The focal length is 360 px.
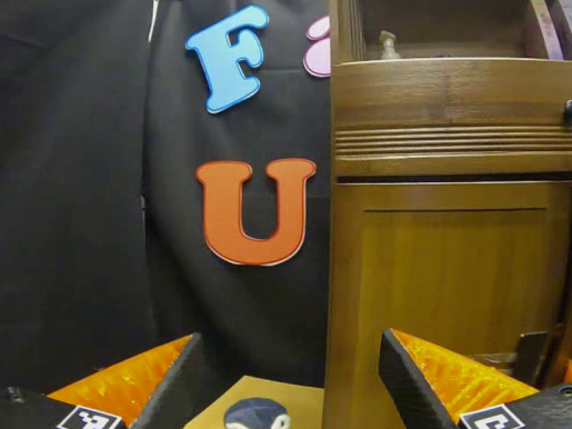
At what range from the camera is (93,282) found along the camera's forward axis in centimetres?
69.9

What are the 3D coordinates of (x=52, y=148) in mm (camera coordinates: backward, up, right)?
(-590, 135, -469)

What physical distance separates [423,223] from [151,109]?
2.623ft

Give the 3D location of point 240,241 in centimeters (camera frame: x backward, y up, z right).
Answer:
(-91.9, -8.2, -11.9)

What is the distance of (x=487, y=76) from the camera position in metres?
0.31

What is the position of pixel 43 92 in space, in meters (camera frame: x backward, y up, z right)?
(-0.546, 0.255, -0.486)

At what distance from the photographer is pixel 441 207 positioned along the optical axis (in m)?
0.34

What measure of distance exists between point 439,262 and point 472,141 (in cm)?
14.8

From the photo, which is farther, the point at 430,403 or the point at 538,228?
the point at 538,228

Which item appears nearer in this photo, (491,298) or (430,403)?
(430,403)

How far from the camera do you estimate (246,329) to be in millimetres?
964

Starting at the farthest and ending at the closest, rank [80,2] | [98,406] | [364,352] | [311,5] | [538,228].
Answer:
[311,5] → [80,2] → [364,352] → [538,228] → [98,406]

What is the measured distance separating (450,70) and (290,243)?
0.65 meters

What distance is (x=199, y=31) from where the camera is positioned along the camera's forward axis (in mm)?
881

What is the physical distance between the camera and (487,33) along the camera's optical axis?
2.009ft

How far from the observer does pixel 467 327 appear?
0.35m

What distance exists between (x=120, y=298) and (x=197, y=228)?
0.966 ft

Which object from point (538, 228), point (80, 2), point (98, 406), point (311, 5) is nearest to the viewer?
point (98, 406)

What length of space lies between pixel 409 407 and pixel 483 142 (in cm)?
31.1

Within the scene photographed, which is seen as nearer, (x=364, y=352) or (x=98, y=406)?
(x=98, y=406)

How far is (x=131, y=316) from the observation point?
2.629 ft

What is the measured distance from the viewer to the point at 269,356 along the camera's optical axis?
3.165ft

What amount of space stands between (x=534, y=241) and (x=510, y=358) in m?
0.17
